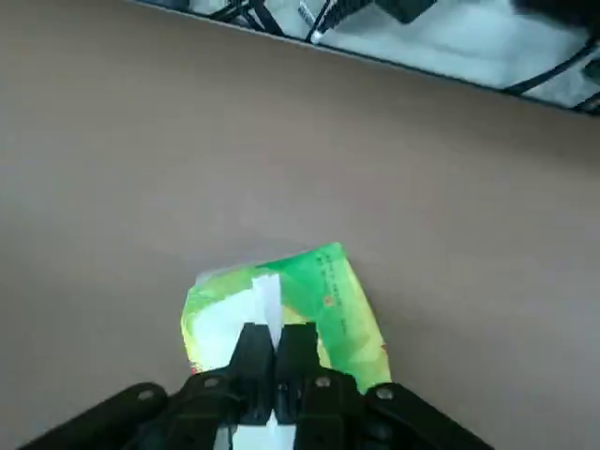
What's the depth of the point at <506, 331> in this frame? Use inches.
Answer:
That's 10.1 in.
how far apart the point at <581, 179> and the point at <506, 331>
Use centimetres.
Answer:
12.8 cm
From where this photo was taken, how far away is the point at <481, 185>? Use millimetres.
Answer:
Looks like 270 mm.
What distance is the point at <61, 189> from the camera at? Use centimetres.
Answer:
It's roughly 27.9 cm from the lens.
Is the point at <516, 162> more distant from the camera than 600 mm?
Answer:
No
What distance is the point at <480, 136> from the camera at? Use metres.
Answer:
The camera is 0.275 m from the point at <480, 136>.
